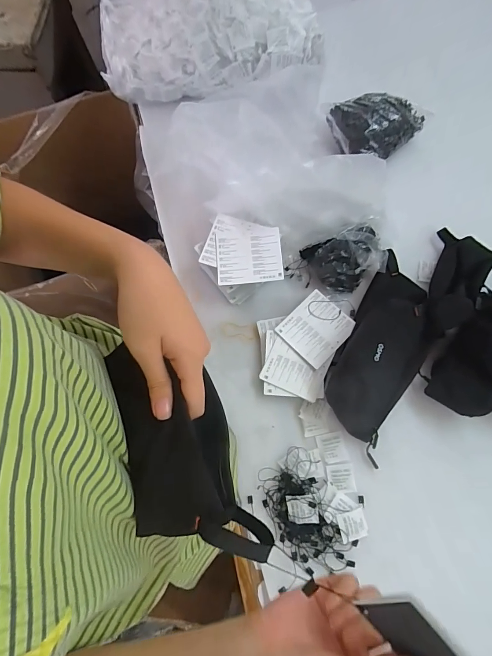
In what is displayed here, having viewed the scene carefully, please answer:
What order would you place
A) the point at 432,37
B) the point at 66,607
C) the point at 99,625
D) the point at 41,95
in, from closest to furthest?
the point at 66,607 < the point at 99,625 < the point at 432,37 < the point at 41,95

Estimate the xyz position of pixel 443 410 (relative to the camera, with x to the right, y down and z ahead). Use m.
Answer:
(0.302, 0.125, 0.522)

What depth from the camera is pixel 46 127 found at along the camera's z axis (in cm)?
91.4

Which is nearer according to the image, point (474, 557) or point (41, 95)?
point (474, 557)

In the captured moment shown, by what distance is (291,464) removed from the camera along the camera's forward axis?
0.502 metres

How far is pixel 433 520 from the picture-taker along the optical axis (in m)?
0.495

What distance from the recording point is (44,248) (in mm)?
298

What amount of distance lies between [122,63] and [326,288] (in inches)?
22.92

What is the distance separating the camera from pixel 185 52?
0.618 m

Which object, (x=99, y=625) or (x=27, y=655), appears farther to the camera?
(x=99, y=625)

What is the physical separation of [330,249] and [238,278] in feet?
0.492

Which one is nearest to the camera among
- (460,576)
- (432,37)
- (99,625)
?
(99,625)

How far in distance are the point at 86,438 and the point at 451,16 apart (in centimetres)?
109.3

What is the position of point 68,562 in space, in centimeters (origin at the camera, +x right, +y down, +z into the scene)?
(-10.1, 13.4, 19.4)

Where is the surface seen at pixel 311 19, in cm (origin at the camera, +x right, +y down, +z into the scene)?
(11.6, -54.9, 60.7)

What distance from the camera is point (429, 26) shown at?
0.759 metres

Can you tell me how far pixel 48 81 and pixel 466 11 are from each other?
4.202 feet

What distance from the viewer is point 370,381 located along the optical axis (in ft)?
1.545

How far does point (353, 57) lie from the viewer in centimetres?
75.9

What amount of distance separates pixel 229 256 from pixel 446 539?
0.519 meters

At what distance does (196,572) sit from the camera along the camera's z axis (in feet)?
1.374

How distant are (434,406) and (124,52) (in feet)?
2.796

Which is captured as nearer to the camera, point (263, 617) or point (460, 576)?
point (263, 617)
